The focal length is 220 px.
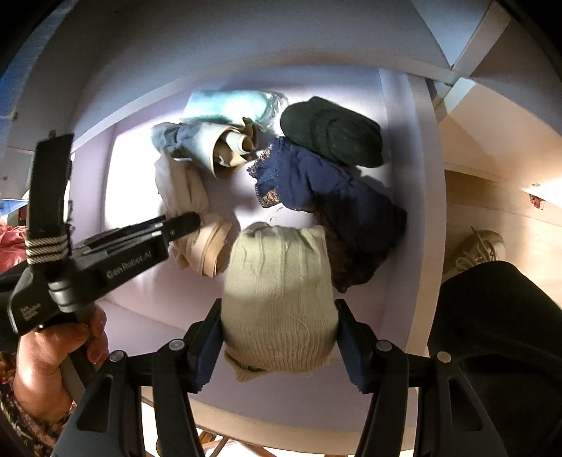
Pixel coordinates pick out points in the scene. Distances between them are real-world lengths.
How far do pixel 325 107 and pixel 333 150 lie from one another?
0.050m

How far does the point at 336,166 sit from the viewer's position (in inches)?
7.21

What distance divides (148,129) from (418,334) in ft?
1.422

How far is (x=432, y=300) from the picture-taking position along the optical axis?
0.123m

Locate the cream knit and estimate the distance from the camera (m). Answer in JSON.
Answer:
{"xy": [277, 299], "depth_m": 0.095}

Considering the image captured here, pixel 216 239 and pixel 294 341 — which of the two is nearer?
pixel 294 341

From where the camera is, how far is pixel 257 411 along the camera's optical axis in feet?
0.523

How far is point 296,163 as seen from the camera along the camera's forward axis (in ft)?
0.630

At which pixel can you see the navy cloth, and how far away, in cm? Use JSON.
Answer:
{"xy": [316, 183], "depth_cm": 18.6}

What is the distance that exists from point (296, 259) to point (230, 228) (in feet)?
0.487

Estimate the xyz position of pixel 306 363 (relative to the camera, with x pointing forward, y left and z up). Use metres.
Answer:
(0.092, -0.014, -0.058)

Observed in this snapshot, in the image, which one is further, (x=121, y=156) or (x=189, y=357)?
(x=121, y=156)

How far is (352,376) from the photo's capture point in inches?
2.82

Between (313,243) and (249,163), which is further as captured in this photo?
(249,163)

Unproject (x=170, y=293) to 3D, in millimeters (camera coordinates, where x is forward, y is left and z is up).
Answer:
(276, 152, -72)

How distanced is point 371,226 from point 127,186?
35.6 centimetres

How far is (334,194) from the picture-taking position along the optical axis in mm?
180

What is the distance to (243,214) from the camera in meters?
0.238

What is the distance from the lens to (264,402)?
0.169 m
